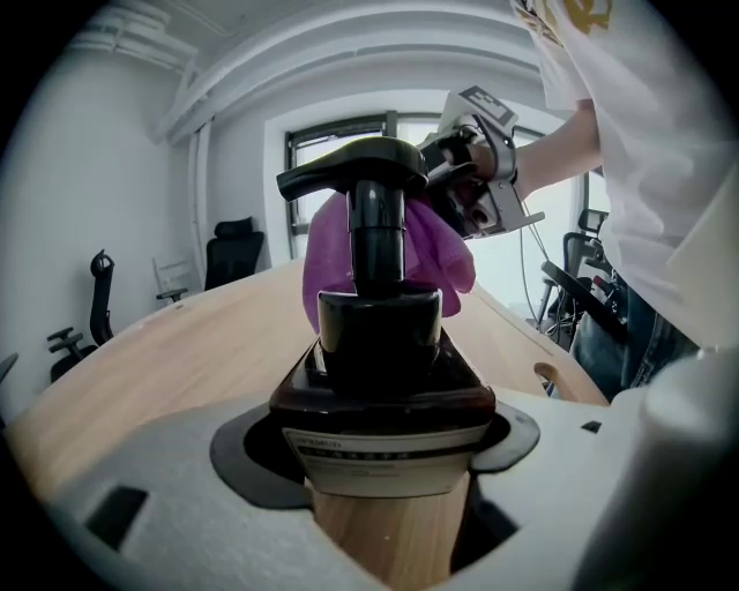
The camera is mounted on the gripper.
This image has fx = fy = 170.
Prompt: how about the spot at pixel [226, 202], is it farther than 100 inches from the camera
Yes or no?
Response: no

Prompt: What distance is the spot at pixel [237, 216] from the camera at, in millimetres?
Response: Its depth is about 1200 millimetres.

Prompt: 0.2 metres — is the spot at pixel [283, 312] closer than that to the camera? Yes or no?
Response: no

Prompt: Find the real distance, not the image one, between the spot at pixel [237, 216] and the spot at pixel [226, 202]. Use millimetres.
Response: Close to 197 millimetres.

